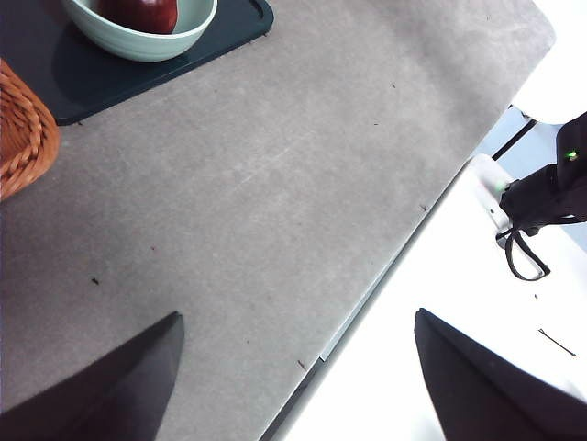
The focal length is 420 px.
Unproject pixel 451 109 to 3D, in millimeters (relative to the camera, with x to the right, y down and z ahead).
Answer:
(195, -144, 539)

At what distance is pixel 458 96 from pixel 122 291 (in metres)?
0.478

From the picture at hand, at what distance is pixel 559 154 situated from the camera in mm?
446

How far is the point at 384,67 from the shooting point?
510 millimetres

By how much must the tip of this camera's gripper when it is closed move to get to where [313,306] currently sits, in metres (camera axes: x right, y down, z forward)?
(0.010, 0.041, 0.220)

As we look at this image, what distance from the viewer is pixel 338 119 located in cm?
44.1

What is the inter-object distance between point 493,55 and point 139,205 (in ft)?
1.920

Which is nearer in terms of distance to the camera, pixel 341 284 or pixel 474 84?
pixel 341 284

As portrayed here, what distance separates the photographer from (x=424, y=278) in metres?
0.412

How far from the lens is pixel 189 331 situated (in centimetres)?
29.3

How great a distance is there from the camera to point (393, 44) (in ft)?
1.762

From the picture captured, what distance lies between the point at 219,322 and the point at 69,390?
9.01 inches

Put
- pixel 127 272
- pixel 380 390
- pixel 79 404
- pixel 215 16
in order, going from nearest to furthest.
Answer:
pixel 79 404 < pixel 127 272 < pixel 380 390 < pixel 215 16

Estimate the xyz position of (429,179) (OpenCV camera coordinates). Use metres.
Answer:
(0.145, -0.047, 0.467)

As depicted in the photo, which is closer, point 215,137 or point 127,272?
point 127,272

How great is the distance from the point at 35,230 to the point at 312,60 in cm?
31.8

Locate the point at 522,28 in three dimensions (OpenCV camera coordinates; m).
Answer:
(0.385, -0.336, 0.726)

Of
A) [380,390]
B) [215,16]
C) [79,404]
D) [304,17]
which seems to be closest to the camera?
[79,404]

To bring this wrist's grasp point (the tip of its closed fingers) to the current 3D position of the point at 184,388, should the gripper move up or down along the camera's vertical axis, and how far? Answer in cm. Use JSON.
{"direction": "down", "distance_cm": 8.1}

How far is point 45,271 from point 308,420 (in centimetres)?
20.8

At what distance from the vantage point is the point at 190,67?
378 mm

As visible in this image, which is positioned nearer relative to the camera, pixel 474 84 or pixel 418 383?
pixel 418 383

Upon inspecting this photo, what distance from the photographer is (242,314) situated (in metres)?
0.315

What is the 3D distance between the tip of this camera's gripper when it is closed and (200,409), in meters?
0.194

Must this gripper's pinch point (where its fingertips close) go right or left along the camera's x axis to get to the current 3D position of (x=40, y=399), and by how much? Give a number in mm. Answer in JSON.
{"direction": "left", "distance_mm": 49}

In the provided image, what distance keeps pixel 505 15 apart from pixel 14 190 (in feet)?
2.560

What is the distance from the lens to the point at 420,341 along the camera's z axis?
4.51 inches
